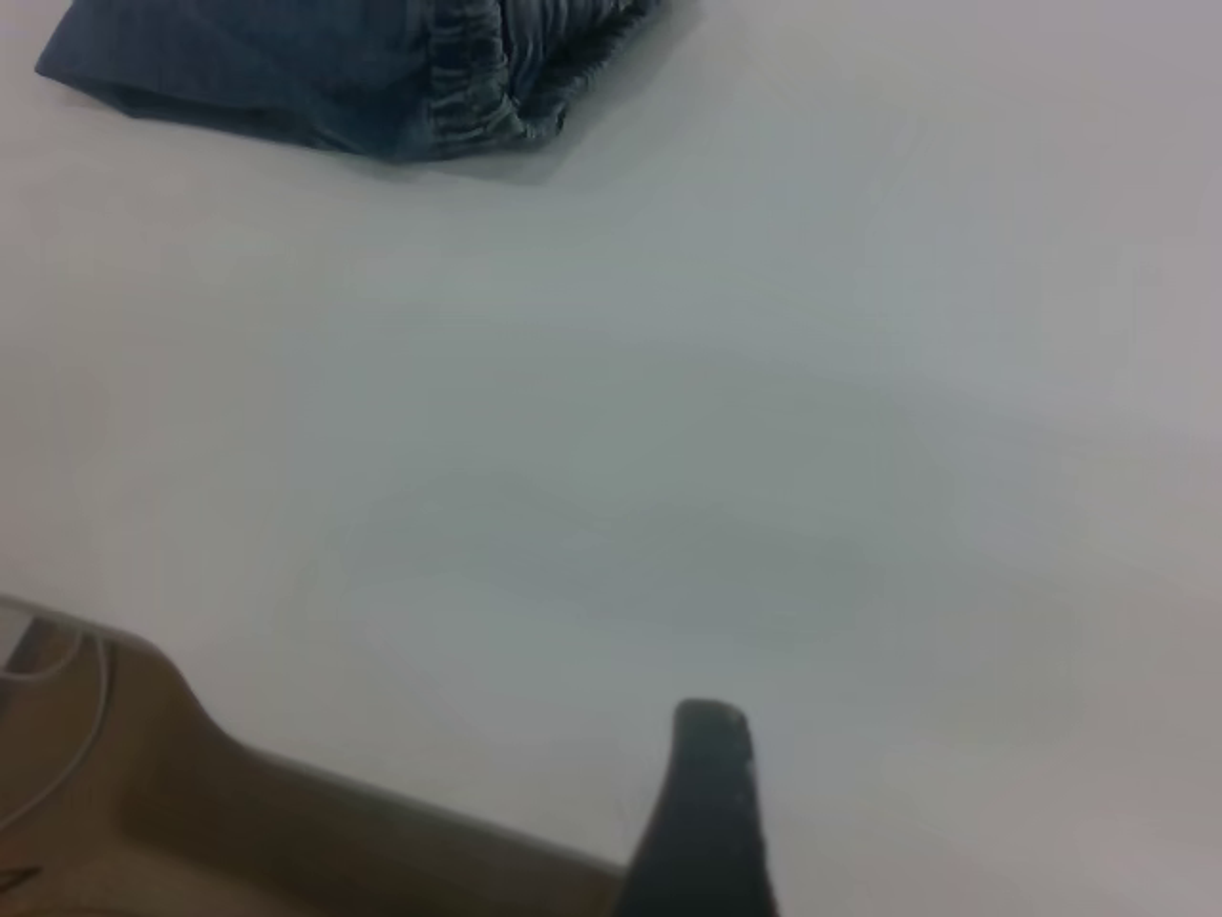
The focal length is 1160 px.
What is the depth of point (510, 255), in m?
0.534
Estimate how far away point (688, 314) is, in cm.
51.2
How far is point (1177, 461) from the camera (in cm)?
46.3
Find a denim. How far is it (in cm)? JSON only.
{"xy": [401, 81], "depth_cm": 55.0}
